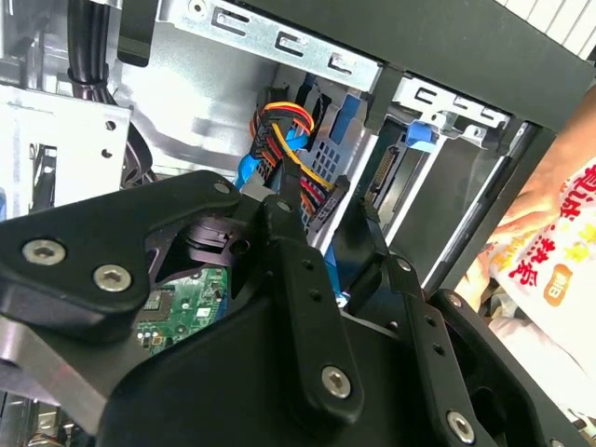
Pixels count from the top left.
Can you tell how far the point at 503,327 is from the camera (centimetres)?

73.5 centimeters

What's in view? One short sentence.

A black robot gripper, an open metal computer case with colored cables, a green circuit board, and a person's hand by a white bag with red writing.

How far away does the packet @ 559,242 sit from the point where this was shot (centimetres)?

64.9 centimeters

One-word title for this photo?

Disassembly

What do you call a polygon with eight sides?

An octagon

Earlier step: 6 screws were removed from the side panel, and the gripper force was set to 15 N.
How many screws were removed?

6 screws

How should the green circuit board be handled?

Gently, by its edges

